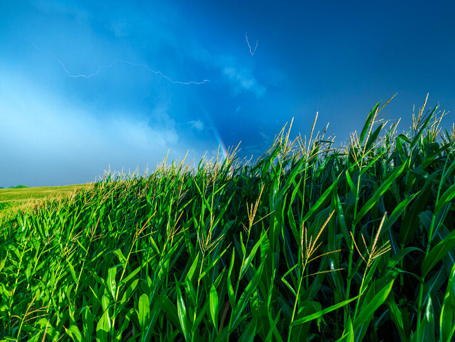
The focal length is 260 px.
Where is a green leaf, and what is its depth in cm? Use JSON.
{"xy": [322, 312], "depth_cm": 133.4}
